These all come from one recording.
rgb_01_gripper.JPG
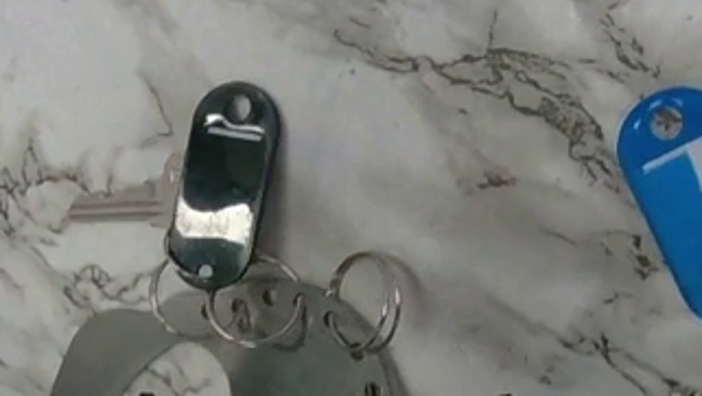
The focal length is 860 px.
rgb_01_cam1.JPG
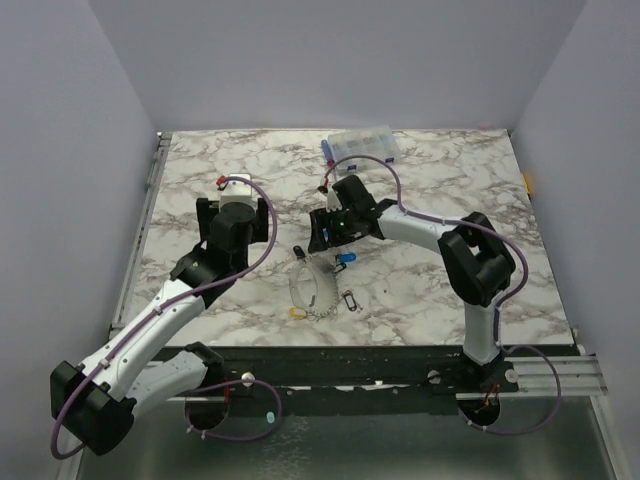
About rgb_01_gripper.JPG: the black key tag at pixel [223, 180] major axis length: 49 mm
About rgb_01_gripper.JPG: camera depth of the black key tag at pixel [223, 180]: 199 mm
